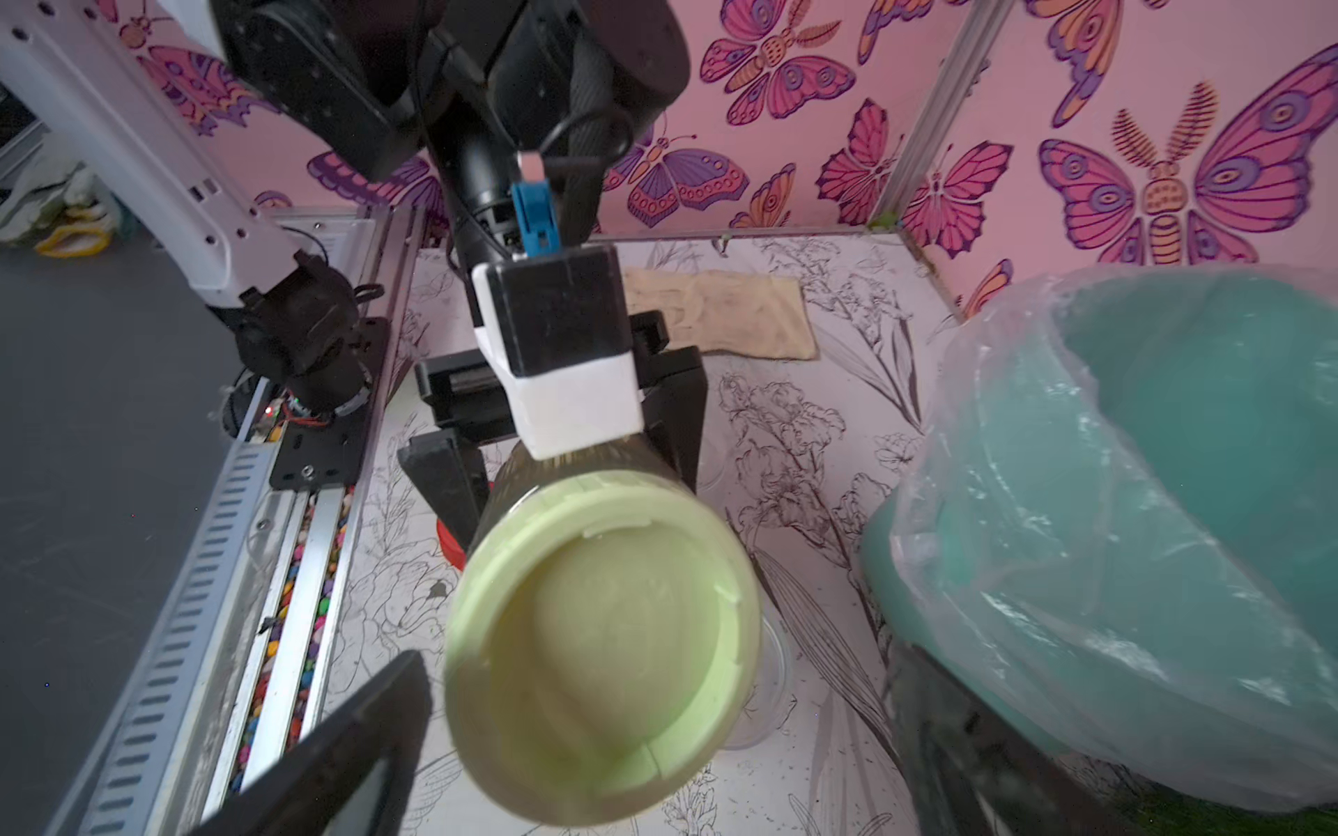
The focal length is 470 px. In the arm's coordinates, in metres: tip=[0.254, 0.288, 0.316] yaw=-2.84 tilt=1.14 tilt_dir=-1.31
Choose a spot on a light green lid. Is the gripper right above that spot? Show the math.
Light green lid: at (606, 619)
Where the gripper would land: (650, 701)
Gap right in the image ≈ -0.012 m
Gap up in the image ≈ 0.013 m
Image right, in the arm's axes = (cos(yaw), sin(yaw)) = (cos(-2.84), sin(-2.84)) = (-0.955, -0.297)
Image up, in the arm's axes = (-sin(yaw), cos(yaw)) = (0.297, -0.955)
Move = gap right × image right + gap up × image up = -0.012 × (-0.955, -0.297) + 0.013 × (0.297, -0.955) = (0.015, -0.009) m
New position = tip + move = (0.254, 0.288) + (0.015, -0.009) = (0.269, 0.279) m
Distance to move = √(0.015² + (-0.009)²) = 0.017 m
Lined up (within 0.02 m)? 0.017 < 0.02, so yes
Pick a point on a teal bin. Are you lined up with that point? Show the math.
Teal bin: at (1103, 538)
Where the gripper would land: (650, 701)
Gap right in the image ≈ 0.191 m
Gap up in the image ≈ 0.065 m
Image right, in the arm's axes = (cos(yaw), sin(yaw)) = (cos(-2.84), sin(-2.84)) = (-0.955, -0.297)
Image up, in the arm's axes = (-sin(yaw), cos(yaw)) = (0.297, -0.955)
Move = gap right × image right + gap up × image up = 0.191 × (-0.955, -0.297) + 0.065 × (0.297, -0.955) = (-0.163, -0.119) m
New position = tip + move = (0.254, 0.288) + (-0.163, -0.119) = (0.091, 0.169) m
Distance to move = √((-0.163)² + (-0.119)²) = 0.202 m
Lined up (within 0.02 m)? 0.202 ≥ 0.02, so no
